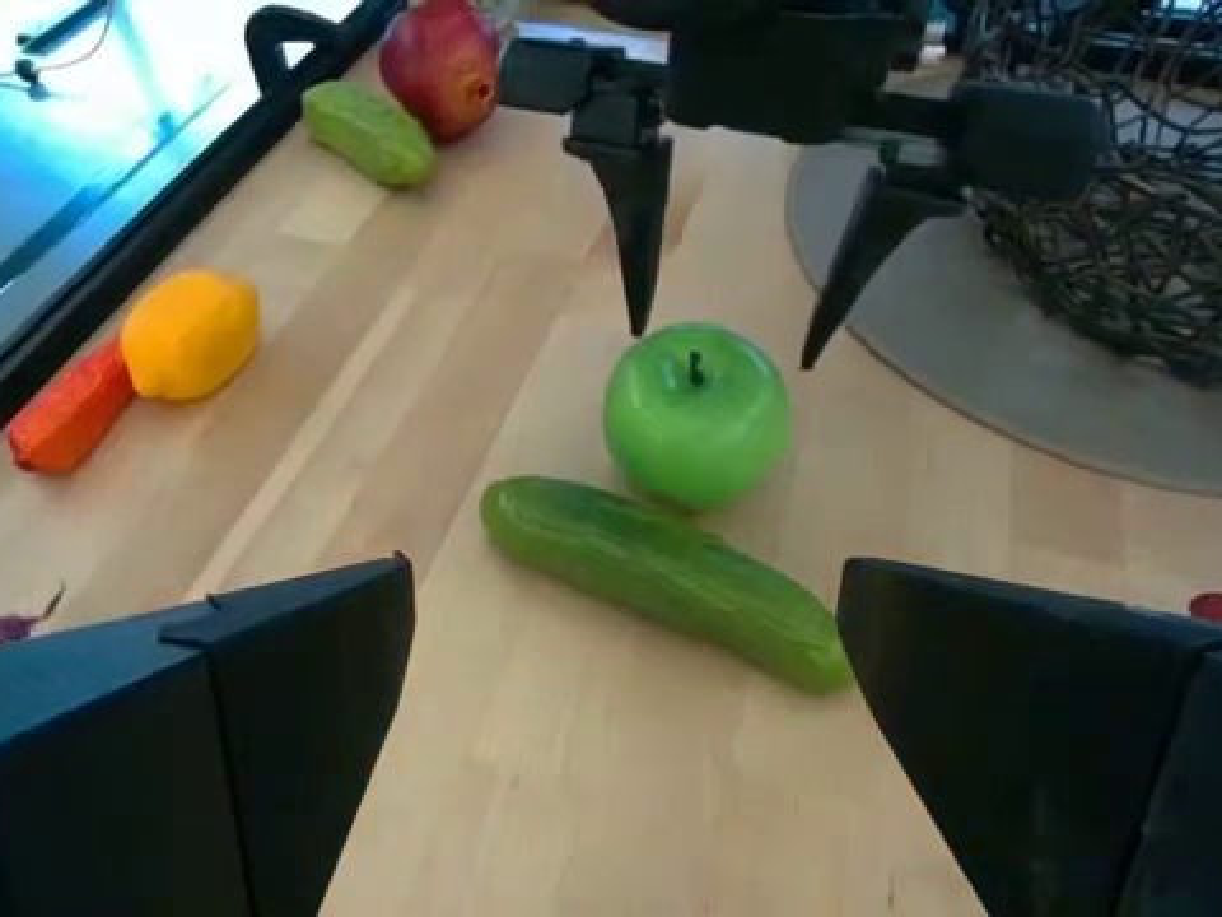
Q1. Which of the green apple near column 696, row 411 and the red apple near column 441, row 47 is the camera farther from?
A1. The red apple, it's more distant.

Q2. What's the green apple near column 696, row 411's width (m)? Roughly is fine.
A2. Approximately 0.08 meters.

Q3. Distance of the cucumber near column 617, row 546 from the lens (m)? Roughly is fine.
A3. That's 0.32 meters.

